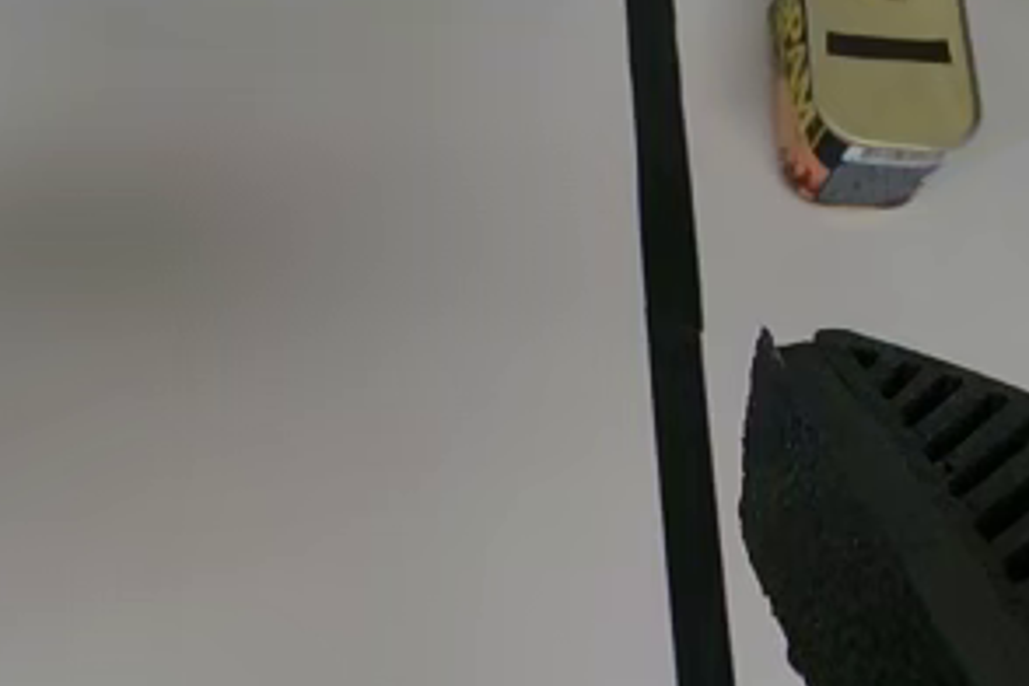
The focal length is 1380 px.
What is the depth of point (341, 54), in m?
0.514
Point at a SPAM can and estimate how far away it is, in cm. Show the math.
Position in the image: (873, 26)
Opposite edges: (779, 57), (972, 49)
Apparent size = sqrt((972 - 779)^2 + (57 - 49)^2) = 193 px
Actual size: about 6.3 cm
Depth = focal length * actual size / apparent size = 1380 * 6.3 / 193 = 45.0 cm
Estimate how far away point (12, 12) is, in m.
0.519
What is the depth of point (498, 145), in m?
0.499
